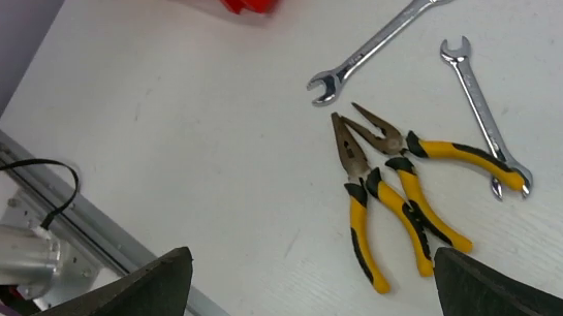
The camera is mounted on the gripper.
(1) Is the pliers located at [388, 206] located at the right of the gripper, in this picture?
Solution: yes
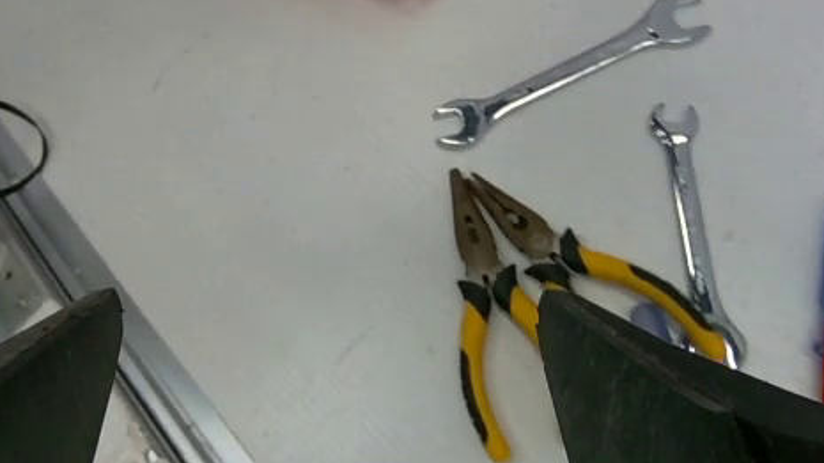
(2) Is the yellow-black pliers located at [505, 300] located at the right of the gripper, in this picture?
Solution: yes
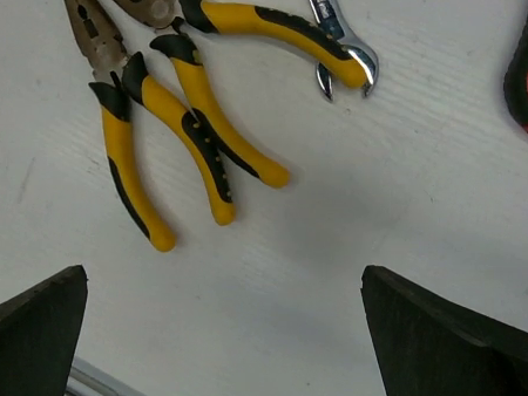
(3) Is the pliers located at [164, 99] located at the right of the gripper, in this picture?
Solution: no
